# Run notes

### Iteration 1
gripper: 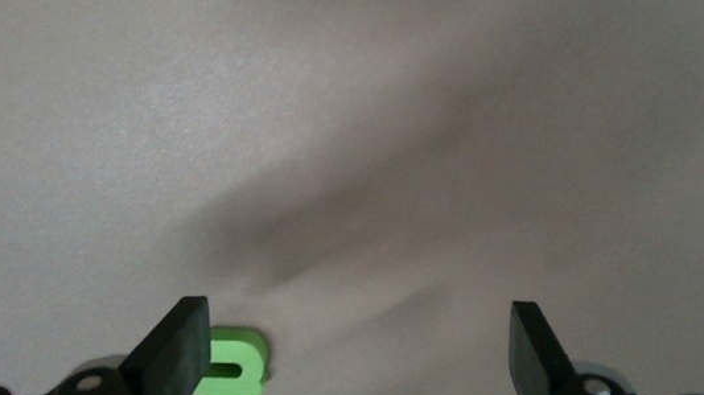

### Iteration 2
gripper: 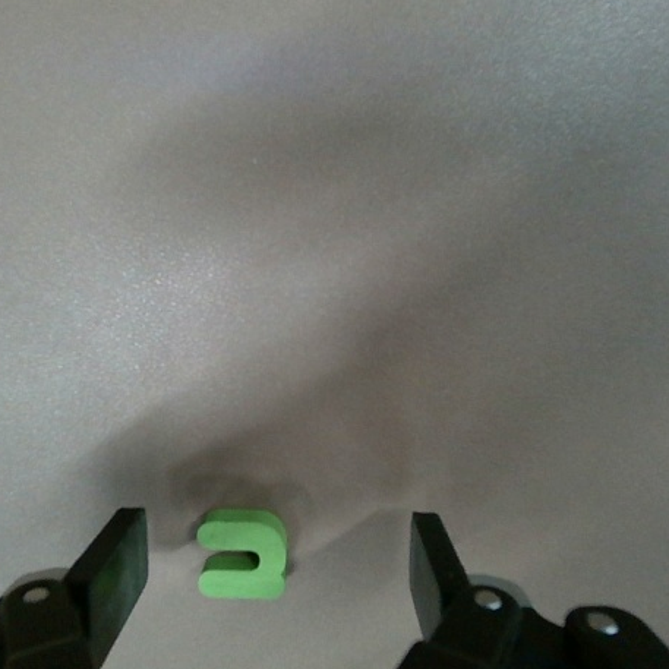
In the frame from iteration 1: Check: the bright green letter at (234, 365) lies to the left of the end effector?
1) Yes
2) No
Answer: 1
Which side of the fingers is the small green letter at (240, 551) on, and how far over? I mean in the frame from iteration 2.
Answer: Left: 1.0 cm.
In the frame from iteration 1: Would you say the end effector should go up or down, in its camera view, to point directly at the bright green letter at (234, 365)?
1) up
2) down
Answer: 2
